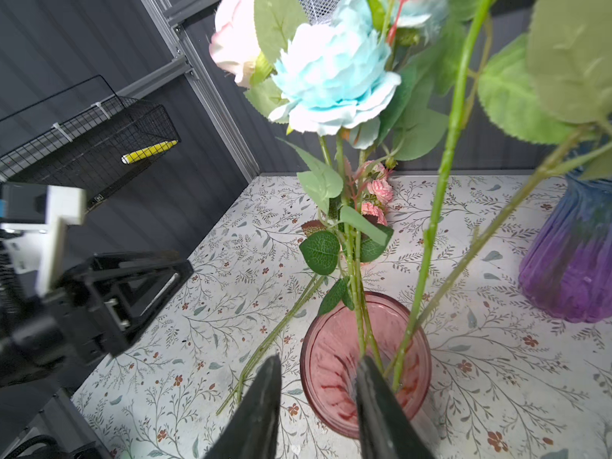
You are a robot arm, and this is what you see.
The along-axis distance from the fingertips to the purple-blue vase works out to seventeen centimetres.
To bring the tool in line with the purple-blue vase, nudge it right.
